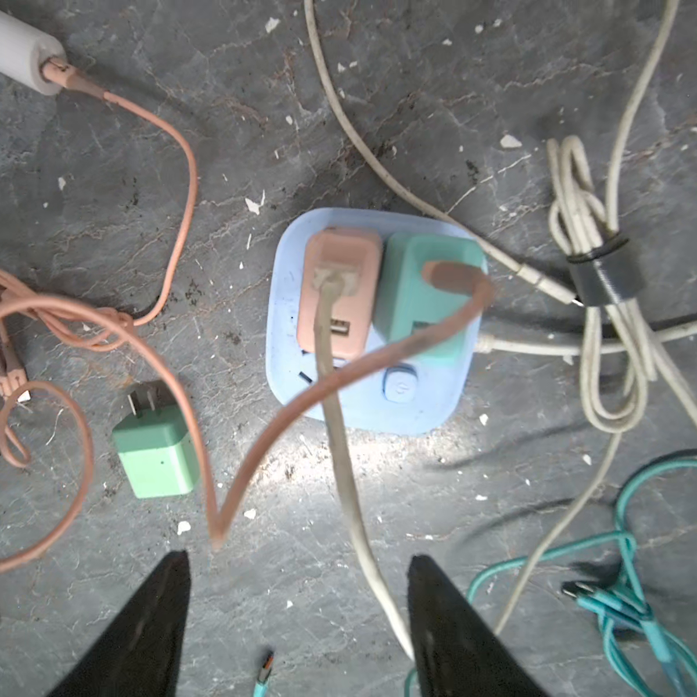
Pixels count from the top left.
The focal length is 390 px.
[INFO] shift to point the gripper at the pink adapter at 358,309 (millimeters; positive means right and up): +18, +39
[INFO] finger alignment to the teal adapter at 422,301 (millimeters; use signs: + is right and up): +39, +42
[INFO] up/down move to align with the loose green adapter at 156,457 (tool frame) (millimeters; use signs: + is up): -65
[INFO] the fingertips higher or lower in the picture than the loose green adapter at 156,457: lower
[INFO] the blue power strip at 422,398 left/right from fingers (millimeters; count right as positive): +55
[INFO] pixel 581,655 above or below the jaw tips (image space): below
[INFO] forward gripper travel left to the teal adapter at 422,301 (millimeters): 63
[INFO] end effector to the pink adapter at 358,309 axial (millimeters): 64
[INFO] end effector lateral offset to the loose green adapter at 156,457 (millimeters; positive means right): -86
